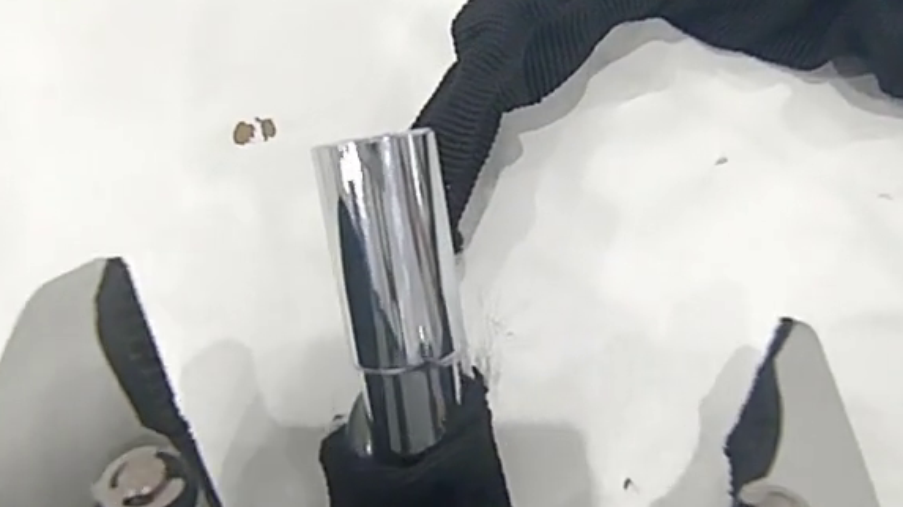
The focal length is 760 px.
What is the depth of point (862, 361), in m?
0.135
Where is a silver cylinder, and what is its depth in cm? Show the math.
Location: (379, 188)
Edge pixels: (374, 137), (421, 452)
Size in the image = √((421 - 374)² + (452 - 137)²) = 318 px
Real size ≈ 4.7 cm
Distance = focal length × real size / size in the image = 760 × 4.7 / 318 = 11.2 cm
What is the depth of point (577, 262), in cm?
14.5
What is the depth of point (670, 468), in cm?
13.3
